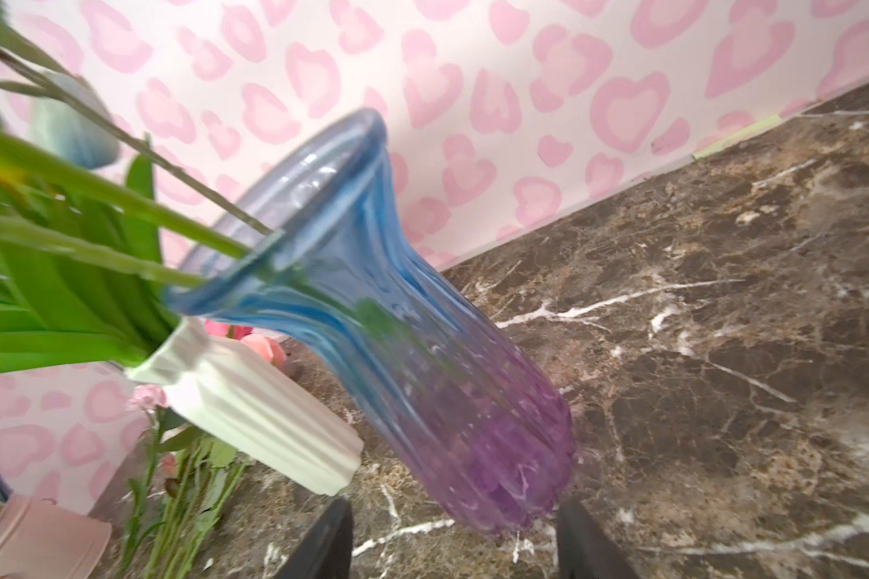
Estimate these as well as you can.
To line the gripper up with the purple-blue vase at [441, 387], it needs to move 0.005 m to the left.
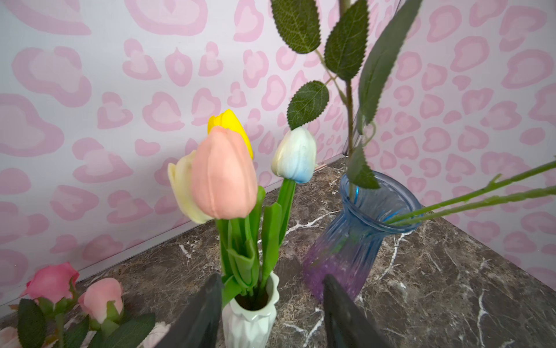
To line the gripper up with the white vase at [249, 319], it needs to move 0.019 m to the left.
